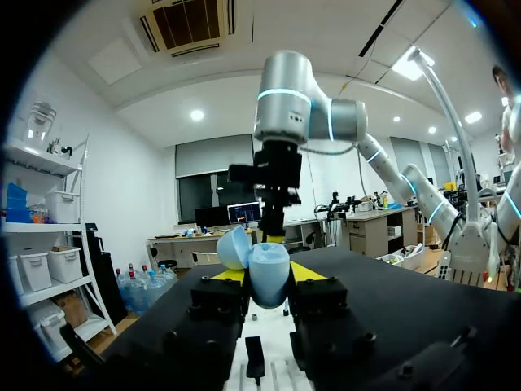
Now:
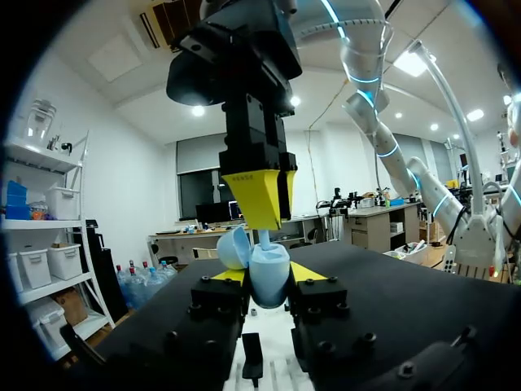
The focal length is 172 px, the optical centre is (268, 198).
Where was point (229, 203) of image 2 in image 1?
[228, 207]
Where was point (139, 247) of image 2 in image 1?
[138, 250]
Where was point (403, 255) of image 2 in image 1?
[401, 258]
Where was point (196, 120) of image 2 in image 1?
[195, 124]
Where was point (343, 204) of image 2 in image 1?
[341, 209]
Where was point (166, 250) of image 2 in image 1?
[165, 254]
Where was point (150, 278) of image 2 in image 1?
[149, 281]
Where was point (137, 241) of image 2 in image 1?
[136, 245]
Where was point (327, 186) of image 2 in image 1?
[325, 191]
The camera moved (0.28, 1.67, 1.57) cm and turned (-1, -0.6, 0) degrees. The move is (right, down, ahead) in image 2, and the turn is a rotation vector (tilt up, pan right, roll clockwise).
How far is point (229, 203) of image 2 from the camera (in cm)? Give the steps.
Match in image 1: (228, 207)
Lens distortion: small
Without the rotation = (228, 207) rotated by (1, 0.6, 0) degrees = (230, 204)
Parallax in x = 230 - 229 = 1 px, too small to triangulate
Depth by eye ≈ 275.7 cm
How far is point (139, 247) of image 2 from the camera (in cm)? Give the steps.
Match in image 1: (138, 250)
Lens distortion: too large to triangulate
Depth by eye ≈ 188.5 cm
